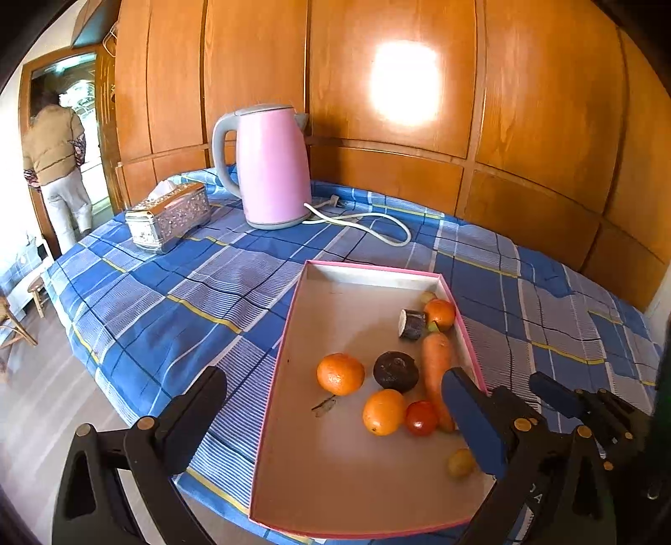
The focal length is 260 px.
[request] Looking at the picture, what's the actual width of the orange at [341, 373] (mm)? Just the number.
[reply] 40
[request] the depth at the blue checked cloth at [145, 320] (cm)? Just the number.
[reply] 28
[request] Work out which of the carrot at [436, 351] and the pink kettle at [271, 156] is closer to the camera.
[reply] carrot
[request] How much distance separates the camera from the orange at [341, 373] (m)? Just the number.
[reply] 0.20
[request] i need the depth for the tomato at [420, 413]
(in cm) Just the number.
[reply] 18
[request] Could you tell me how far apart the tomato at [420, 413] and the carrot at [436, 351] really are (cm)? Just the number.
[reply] 7
